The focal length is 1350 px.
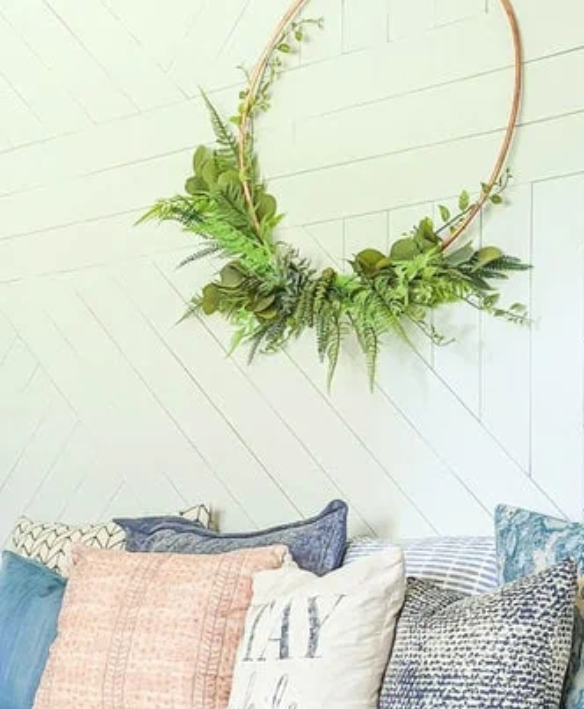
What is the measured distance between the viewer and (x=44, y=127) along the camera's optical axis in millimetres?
3788

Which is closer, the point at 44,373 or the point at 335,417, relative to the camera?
the point at 335,417

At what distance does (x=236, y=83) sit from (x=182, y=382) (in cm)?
73

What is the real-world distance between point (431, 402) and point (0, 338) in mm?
1468

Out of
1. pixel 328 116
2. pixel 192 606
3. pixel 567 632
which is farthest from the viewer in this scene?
pixel 328 116

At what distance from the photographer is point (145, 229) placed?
3510 millimetres

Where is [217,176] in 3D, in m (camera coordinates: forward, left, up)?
(3.27, 0.18, 0.41)

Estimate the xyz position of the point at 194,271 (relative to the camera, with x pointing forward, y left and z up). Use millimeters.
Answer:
(3392, 243, 200)

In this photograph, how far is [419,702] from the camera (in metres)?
2.21

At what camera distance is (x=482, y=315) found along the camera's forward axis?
2836mm

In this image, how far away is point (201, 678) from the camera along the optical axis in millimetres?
2545

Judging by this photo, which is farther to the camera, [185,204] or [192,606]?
[185,204]

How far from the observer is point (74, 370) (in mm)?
3644

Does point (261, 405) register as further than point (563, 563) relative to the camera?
Yes

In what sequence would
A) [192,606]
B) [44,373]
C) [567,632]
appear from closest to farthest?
1. [567,632]
2. [192,606]
3. [44,373]

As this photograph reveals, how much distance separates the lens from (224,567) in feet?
8.86

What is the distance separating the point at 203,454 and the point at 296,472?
0.31 m

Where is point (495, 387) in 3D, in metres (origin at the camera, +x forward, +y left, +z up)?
(2.80, -0.42, -0.07)

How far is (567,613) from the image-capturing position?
7.20 ft

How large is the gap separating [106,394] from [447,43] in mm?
1269

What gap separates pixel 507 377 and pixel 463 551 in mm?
372

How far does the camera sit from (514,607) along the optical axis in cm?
220

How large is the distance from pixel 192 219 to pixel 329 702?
1.38m
